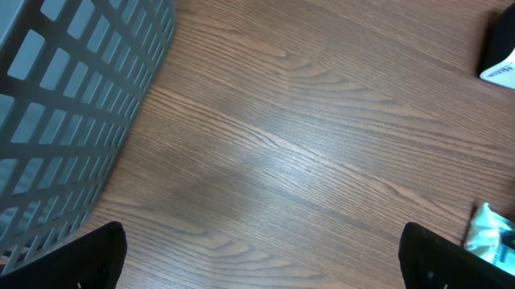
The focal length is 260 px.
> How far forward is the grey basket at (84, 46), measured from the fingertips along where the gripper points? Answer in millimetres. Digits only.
118
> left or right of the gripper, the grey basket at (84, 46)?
left
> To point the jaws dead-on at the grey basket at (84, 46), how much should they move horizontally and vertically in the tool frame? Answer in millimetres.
left by 119 and up by 55
